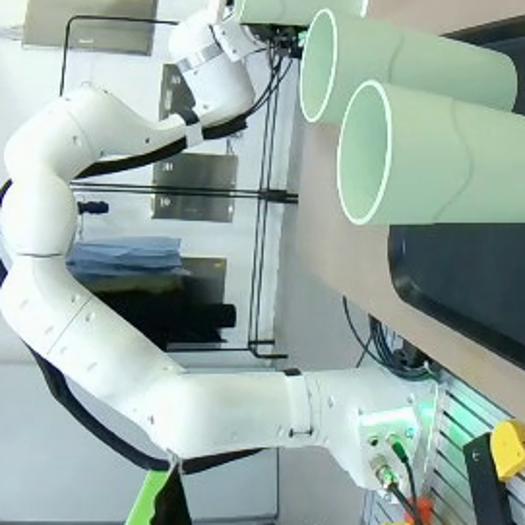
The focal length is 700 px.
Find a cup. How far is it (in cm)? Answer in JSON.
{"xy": [427, 157], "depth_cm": 38.6}
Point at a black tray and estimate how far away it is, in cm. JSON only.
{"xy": [518, 287], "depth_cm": 53.6}
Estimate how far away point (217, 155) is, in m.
4.198
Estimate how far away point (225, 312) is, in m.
4.334
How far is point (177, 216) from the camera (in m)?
4.192
